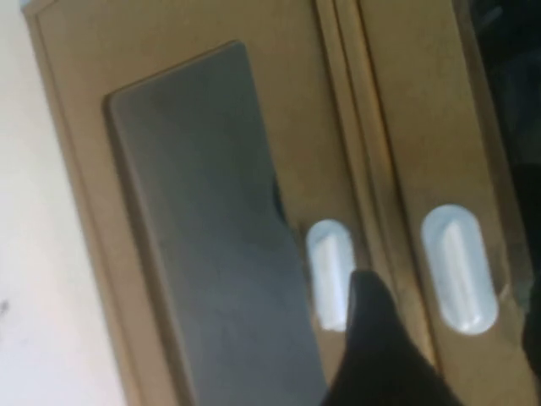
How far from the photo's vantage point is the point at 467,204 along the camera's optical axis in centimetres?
15.7

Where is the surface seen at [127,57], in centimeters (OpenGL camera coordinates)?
(-5.7, 6.3, -21.5)

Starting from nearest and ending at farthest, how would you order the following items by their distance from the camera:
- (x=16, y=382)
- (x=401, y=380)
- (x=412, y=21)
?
(x=401, y=380) < (x=412, y=21) < (x=16, y=382)

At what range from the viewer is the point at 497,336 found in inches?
6.12

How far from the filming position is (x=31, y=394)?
0.206 metres

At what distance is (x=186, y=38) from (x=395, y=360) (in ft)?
0.520

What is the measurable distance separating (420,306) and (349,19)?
3.77 inches

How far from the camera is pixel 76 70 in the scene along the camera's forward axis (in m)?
0.229

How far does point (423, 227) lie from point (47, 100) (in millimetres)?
178

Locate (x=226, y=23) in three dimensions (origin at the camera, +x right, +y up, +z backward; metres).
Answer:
(-0.014, 0.068, -0.188)

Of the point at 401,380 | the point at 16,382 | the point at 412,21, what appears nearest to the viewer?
the point at 401,380

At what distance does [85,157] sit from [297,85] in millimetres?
111

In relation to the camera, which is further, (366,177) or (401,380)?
(366,177)

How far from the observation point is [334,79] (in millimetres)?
171

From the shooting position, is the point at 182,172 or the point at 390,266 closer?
the point at 390,266

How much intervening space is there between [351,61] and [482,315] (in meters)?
0.089

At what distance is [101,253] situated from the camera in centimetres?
23.9

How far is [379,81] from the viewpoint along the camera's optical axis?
164 millimetres

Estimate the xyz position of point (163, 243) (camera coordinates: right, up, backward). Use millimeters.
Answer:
(-44, -15, -225)

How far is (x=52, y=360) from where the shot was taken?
216 mm

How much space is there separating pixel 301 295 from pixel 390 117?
0.074 metres

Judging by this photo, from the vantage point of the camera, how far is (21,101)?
0.229m

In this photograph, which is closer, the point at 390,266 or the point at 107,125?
the point at 390,266
